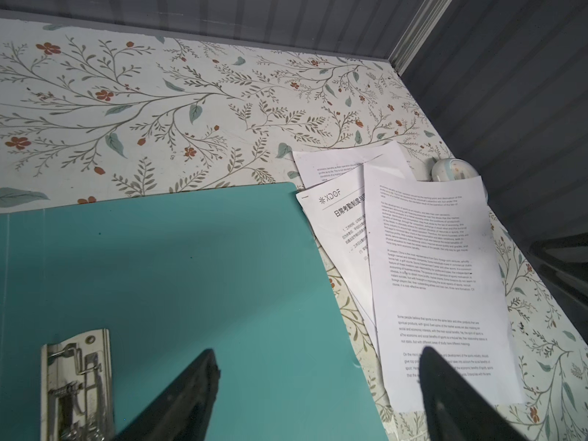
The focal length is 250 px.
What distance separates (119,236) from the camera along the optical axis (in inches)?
9.37

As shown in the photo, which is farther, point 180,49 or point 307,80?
point 307,80

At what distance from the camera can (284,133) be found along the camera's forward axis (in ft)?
1.196

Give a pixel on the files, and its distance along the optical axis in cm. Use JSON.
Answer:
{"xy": [434, 267], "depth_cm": 34.3}

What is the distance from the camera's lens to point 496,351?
0.312 meters

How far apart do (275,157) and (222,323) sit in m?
0.202

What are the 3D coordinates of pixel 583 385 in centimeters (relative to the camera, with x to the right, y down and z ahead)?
(43.9, 23.4, 33.3)

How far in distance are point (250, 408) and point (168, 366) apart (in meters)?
0.074

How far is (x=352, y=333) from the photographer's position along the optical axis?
26.4 cm

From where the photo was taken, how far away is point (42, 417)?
0.176 m

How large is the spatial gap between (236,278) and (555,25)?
2.079 ft

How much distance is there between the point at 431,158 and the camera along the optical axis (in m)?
0.465

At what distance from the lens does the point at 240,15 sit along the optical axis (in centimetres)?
42.5

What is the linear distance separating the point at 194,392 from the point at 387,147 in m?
0.440

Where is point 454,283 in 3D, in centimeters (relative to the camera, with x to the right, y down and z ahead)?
(23.6, 8.6, 34.1)

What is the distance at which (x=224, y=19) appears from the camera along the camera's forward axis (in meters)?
0.423

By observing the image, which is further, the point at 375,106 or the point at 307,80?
the point at 375,106

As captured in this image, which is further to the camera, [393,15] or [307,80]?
[393,15]
